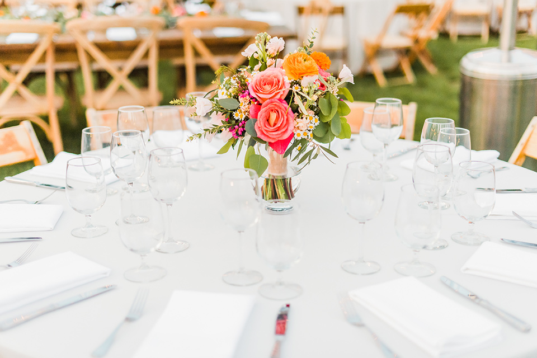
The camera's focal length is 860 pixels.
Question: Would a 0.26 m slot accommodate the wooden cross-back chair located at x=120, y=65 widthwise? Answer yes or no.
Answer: No.

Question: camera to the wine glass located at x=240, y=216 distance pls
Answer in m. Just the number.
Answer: 1.45

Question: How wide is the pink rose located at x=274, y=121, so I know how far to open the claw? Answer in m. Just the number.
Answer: 0.08

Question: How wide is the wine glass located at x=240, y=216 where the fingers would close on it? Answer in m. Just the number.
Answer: 0.06

